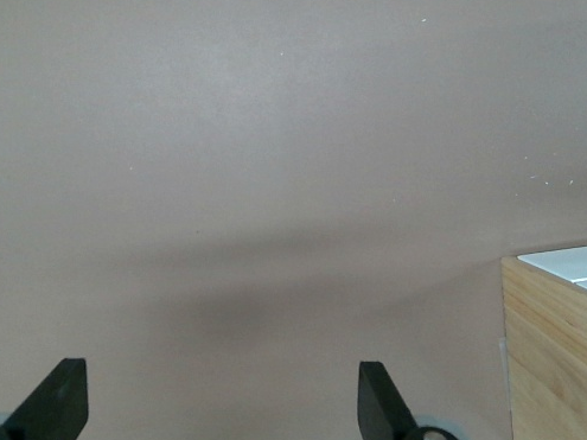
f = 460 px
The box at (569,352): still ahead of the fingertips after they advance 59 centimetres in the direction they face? Nope.
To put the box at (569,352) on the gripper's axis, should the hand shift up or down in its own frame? Down.
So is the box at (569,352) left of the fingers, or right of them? right
